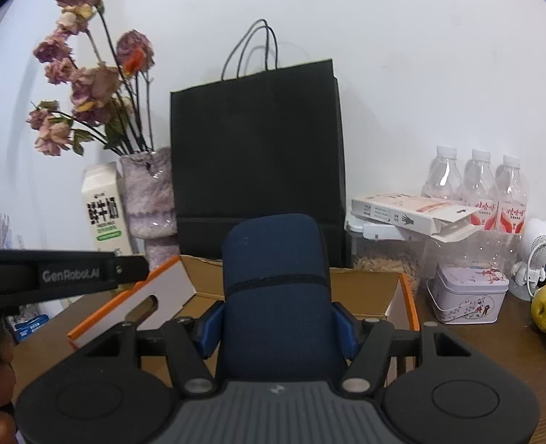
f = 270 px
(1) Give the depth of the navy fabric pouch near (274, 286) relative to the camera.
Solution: Approx. 13.0 centimeters.
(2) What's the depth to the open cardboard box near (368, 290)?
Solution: Approx. 31.8 centimeters.
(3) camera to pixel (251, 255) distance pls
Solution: Approx. 15.0 centimeters.
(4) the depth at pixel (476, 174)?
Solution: Approx. 32.5 centimeters.
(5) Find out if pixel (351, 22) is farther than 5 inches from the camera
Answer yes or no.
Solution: Yes.
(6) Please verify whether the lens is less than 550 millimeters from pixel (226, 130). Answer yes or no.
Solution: Yes.
